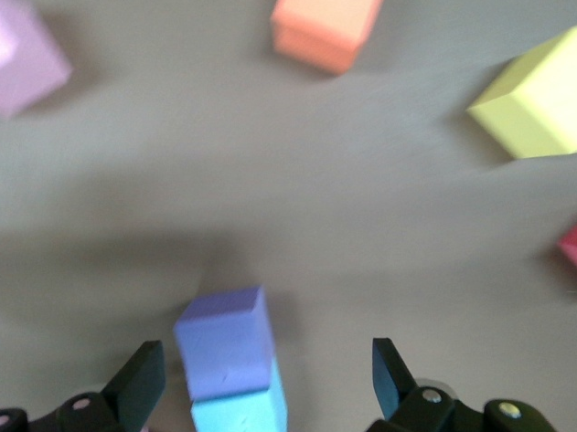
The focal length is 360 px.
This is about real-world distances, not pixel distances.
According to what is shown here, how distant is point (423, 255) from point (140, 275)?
0.818 ft

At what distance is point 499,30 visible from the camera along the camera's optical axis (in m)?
0.289

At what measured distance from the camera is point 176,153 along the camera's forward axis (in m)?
0.298

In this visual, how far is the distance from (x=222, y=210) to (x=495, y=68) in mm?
258

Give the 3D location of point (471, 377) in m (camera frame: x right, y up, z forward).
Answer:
(0.170, -0.150, 0.323)

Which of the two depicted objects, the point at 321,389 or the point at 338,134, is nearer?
the point at 338,134

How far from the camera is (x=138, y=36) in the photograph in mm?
288

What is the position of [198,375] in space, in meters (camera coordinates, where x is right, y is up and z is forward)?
(-0.066, -0.118, 0.259)

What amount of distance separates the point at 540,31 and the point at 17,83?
41.3 cm

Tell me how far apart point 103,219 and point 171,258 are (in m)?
0.067

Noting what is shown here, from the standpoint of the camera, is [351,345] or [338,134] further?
[351,345]

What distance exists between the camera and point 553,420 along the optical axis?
326 mm

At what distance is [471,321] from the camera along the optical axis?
316 millimetres

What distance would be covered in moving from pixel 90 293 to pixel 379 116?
29.4 cm

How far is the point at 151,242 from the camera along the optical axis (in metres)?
0.306

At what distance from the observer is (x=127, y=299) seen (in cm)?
31.3

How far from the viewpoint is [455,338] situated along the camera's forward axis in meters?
0.318

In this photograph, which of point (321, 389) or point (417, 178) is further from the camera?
point (321, 389)

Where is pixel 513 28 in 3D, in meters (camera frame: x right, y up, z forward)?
(0.186, 0.155, 0.289)

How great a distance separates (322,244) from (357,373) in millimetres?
125

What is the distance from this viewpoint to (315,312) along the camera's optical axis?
0.315m
